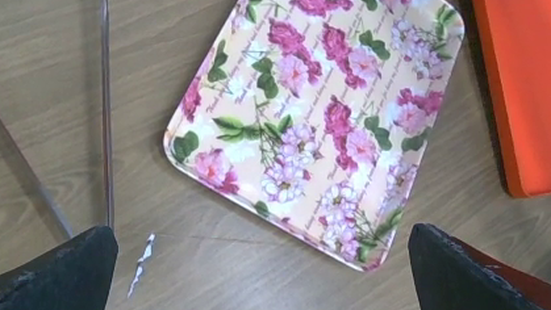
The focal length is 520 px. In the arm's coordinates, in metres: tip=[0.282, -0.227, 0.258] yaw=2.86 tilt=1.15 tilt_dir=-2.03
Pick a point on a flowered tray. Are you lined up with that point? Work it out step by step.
Flowered tray: pixel (304, 118)
Where the gripper would land if lowered vertically: (134, 275)
Offset right in the image ~ 0.137 m
Offset up in the image ~ 0.137 m
Image right, in the arm's axes = (cos(yaw), sin(yaw)) = (cos(2.86), sin(2.86)) = (-0.961, 0.278)
Image up, in the arm's axes = (-sin(yaw), cos(yaw)) = (-0.278, -0.961)
Move = offset right * image right + offset up * image up = 0.137 * (-0.961, 0.278) + 0.137 * (-0.278, -0.961) = (-0.170, -0.094) m
Target = tip + move = (0.282, -0.227) + (-0.170, -0.094) = (0.112, -0.321) m
Length of the move = sqrt((-0.170)**2 + (-0.094)**2) = 0.194 m
Lined up (within 0.02 m)? 0.194 >= 0.02, so no
